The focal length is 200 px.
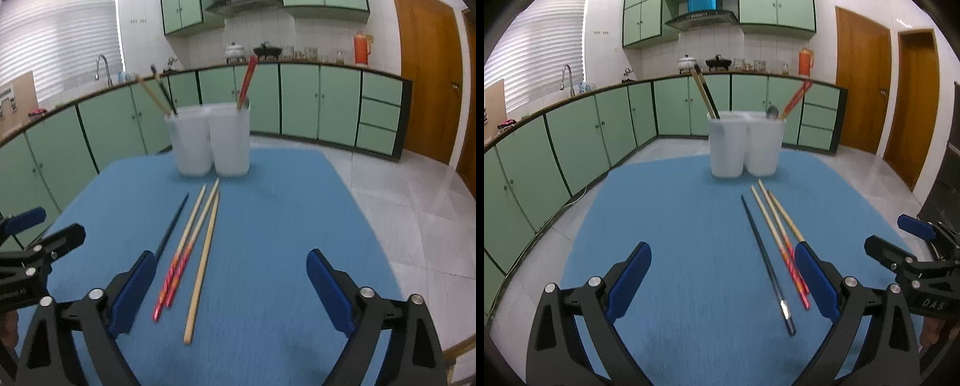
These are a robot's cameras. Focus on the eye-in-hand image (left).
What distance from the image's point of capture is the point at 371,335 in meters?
0.042

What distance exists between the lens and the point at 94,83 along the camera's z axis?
4.516ft

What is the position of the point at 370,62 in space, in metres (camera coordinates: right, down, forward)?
(1.389, -1.356, 1.425)

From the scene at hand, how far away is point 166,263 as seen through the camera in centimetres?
21.6

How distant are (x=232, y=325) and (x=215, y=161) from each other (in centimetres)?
28.5

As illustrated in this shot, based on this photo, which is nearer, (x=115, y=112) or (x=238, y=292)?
(x=238, y=292)

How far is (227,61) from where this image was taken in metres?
1.892

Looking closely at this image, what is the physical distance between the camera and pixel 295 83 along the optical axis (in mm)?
1526

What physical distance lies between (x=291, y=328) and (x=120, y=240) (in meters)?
0.246

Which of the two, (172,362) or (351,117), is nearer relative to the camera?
(172,362)

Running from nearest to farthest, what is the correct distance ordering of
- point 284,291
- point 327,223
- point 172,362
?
point 172,362 → point 284,291 → point 327,223

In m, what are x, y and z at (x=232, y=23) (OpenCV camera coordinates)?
(-0.036, -2.109, 1.841)

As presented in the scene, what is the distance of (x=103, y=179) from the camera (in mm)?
421

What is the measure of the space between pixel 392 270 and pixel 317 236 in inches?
4.35

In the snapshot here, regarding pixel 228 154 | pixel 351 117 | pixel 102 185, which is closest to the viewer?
pixel 228 154

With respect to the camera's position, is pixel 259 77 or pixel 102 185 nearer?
pixel 102 185

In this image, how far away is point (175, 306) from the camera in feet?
0.560

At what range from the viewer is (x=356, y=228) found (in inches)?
9.34

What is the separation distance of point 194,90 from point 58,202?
67.85 inches

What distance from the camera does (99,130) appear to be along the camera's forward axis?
1.191m

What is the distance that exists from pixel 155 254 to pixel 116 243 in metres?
0.075

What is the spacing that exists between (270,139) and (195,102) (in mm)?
922

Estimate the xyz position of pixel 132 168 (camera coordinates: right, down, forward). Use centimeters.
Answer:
(-26.3, -6.2, 45.1)
